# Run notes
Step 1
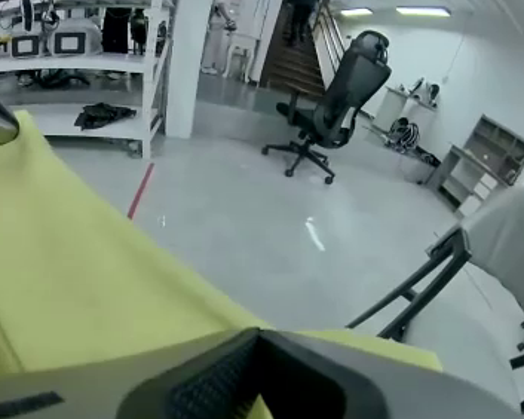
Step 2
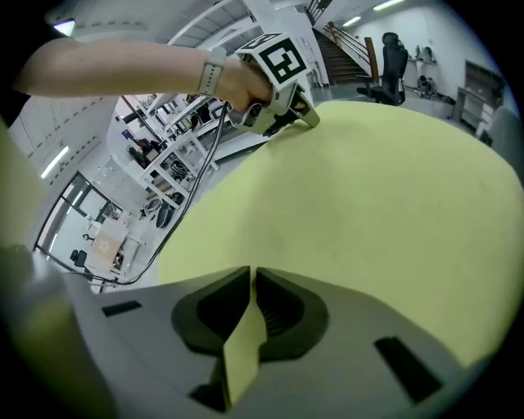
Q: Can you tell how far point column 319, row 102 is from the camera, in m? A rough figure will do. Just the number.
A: 1.4
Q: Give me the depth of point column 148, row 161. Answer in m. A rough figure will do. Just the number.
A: 3.1
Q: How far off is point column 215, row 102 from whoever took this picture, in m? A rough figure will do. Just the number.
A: 1.3
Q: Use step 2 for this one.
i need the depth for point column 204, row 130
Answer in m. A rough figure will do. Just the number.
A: 1.5
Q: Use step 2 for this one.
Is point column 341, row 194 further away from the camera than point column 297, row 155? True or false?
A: false
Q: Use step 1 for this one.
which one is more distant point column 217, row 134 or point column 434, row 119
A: point column 434, row 119
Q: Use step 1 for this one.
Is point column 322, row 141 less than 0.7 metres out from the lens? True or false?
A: false
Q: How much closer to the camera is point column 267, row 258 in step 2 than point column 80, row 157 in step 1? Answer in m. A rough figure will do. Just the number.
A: 1.1
